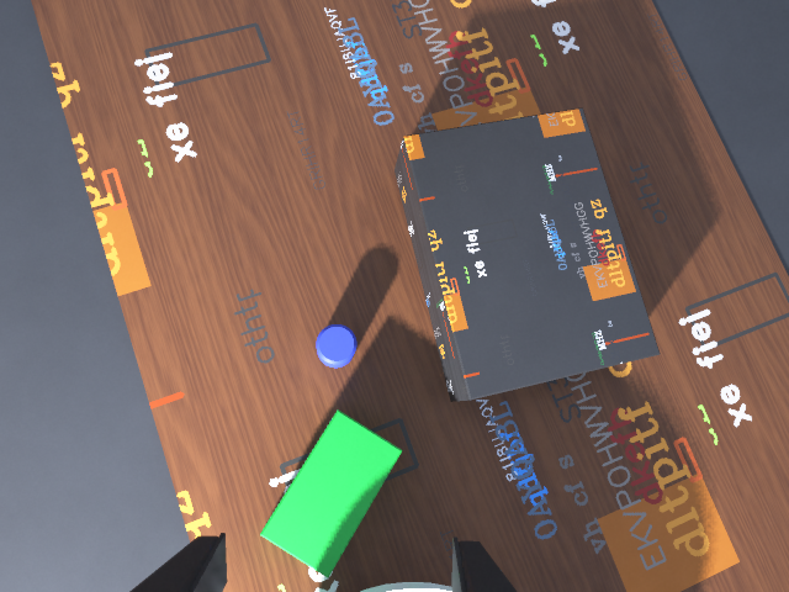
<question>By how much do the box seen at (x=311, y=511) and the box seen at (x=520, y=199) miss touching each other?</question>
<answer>4 cm</answer>
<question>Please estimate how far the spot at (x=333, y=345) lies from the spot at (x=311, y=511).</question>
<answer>8 cm</answer>
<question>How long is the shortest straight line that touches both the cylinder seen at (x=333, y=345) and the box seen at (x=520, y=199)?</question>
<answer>4 cm</answer>
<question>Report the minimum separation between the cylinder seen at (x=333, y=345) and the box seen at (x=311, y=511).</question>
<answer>2 cm</answer>
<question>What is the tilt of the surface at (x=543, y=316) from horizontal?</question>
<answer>0 deg</answer>
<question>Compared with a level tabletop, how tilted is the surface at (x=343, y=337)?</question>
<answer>1 deg</answer>
